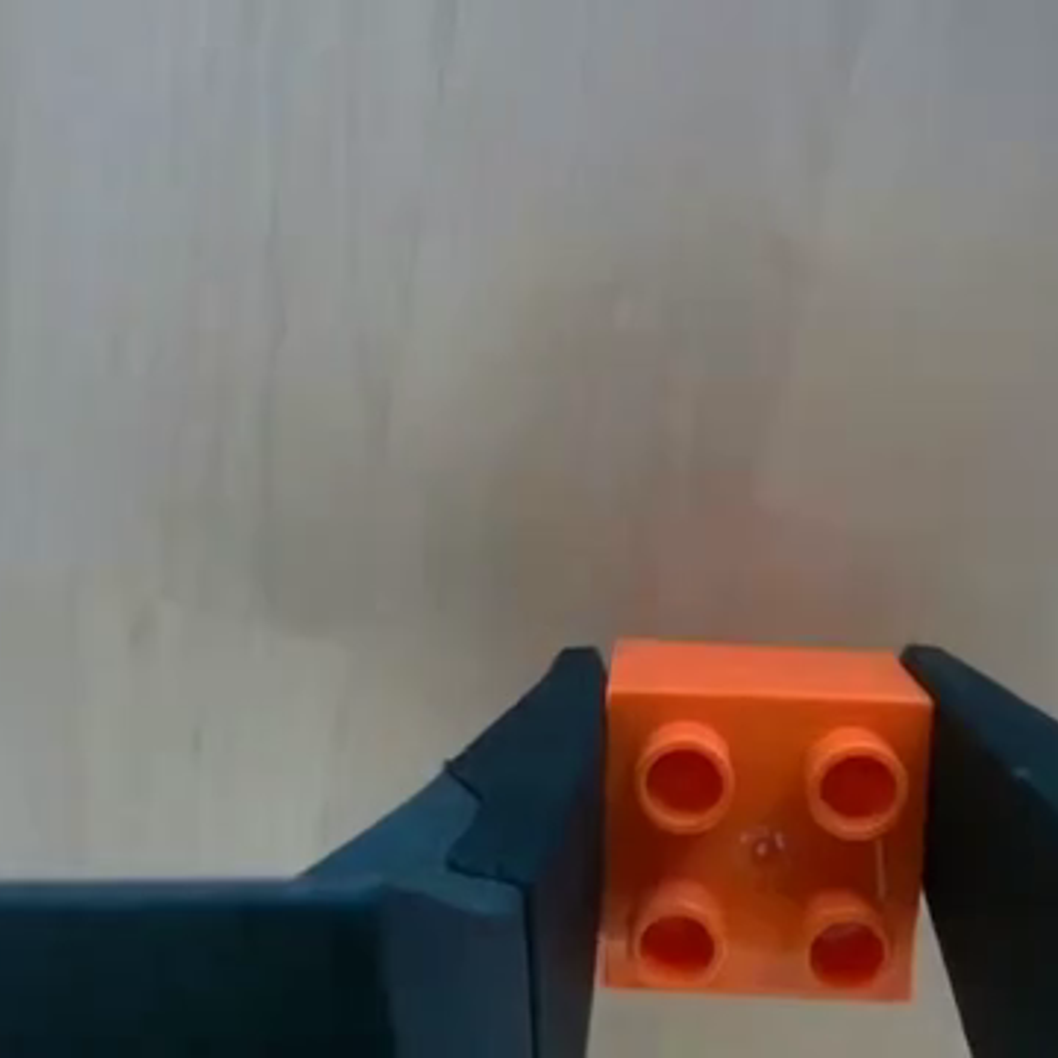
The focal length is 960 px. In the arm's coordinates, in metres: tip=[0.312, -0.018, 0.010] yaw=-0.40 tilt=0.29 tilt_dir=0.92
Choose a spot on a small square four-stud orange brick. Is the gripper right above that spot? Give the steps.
Small square four-stud orange brick: pixel (768, 818)
Where the gripper would land: (753, 706)
Gap right in the picture ≈ -0.002 m
Gap up in the picture ≈ -0.005 m
Picture right, in the arm's axes = (cos(yaw), sin(yaw)) = (cos(-0.40), sin(-0.40)) = (0.921, -0.389)
Picture up, in the arm's axes = (-sin(yaw), cos(yaw)) = (0.389, 0.921)
Move = gap right × picture right + gap up × picture up = -0.002 × (0.921, -0.389) + (-0.005) × (0.389, 0.921) = (-0.004, -0.004) m
Goal = tip + move = (0.312, -0.018) + (-0.004, -0.004) = (0.308, -0.022) m
Length of the move = √((-0.004)² + (-0.004)²) = 0.006 m
Lined up (within 0.02 m)? 0.006 < 0.02, so yes
